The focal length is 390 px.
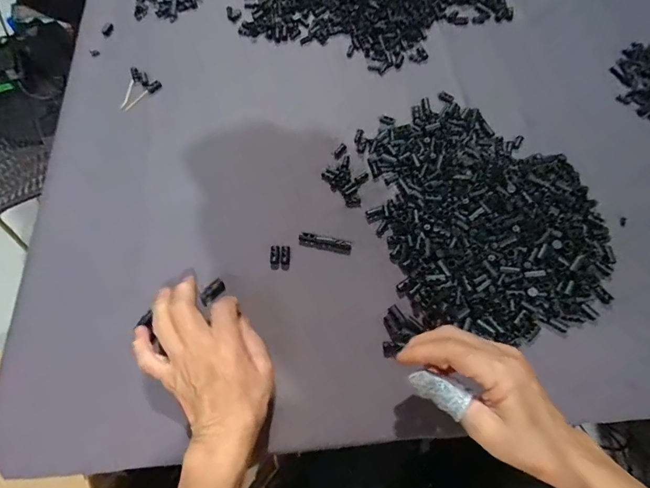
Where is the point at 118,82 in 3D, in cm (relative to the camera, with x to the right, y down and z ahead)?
(-26.4, -20.6, 49.4)

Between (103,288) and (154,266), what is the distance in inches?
2.53

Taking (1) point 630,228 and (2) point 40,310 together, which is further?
(1) point 630,228

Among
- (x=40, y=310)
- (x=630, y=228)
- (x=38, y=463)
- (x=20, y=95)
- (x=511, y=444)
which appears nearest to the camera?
(x=511, y=444)

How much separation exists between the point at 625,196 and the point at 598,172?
4.7 cm

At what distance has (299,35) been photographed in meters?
0.53

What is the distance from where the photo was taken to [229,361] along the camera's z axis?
0.981 ft

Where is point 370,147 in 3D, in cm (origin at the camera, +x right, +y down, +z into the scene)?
(5.3, -11.3, 45.0)

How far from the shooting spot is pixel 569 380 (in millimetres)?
689

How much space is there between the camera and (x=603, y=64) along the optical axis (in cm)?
50.6

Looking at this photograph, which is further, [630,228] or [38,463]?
[630,228]

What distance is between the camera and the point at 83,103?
0.48 metres

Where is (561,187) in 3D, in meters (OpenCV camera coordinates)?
(0.249, -0.060, 0.406)

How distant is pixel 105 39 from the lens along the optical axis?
1.748 feet

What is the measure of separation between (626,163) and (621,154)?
1.5 cm

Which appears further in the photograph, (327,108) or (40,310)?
(327,108)

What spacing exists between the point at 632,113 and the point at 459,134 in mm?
225

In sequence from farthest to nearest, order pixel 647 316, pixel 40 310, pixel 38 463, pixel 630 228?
pixel 647 316 > pixel 630 228 > pixel 40 310 > pixel 38 463

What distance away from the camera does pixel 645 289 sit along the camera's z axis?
52.4 centimetres

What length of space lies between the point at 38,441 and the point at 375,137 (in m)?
0.46

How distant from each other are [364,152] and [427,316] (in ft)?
0.66

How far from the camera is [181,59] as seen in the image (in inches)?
20.63

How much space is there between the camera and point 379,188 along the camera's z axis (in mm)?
432
